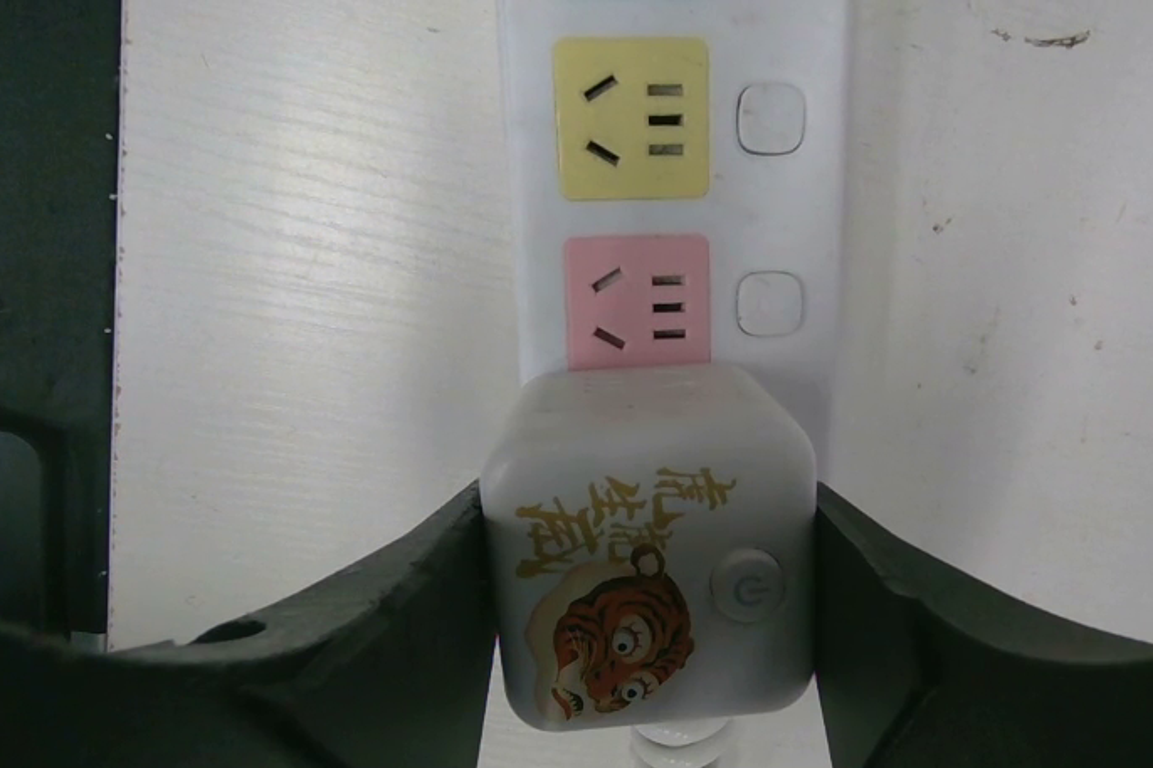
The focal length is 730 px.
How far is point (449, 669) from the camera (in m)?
0.105
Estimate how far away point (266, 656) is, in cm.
6.3
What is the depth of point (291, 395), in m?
0.198
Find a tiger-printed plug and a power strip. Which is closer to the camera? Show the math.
Tiger-printed plug: pixel (649, 471), depth ≈ 11.6 cm
Power strip: pixel (674, 96), depth ≈ 15.8 cm
Depths: 11.6 < 15.8
Closer: tiger-printed plug
